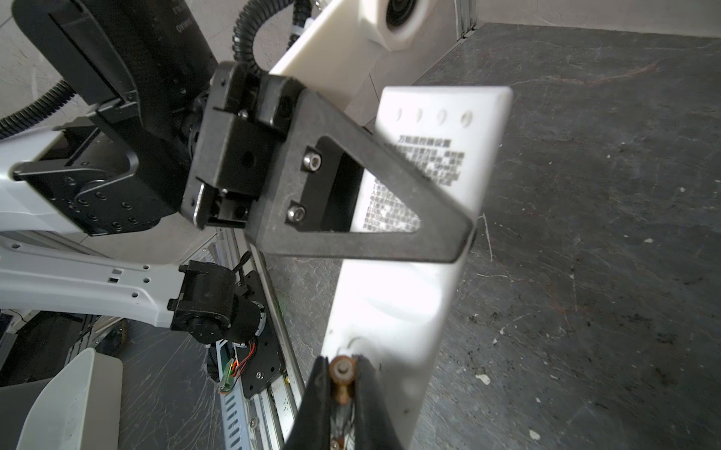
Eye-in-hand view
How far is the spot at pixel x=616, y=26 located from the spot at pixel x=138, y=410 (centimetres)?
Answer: 102.9cm.
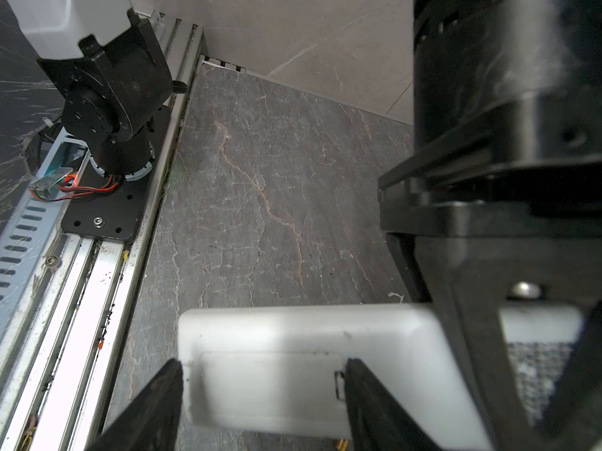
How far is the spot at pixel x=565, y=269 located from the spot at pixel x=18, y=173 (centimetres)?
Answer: 41.1cm.
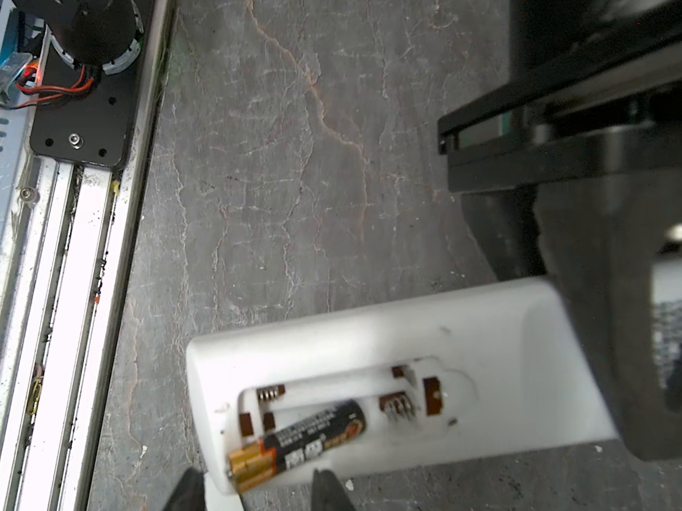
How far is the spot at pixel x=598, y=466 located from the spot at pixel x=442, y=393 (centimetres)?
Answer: 33.7cm.
